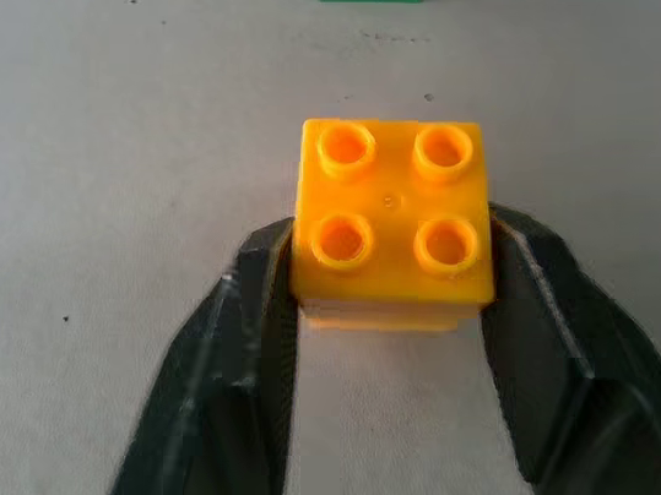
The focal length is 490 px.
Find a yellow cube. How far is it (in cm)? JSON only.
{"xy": [393, 221], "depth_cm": 8.5}
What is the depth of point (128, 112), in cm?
14.2
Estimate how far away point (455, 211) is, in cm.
8.6
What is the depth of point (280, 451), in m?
0.069
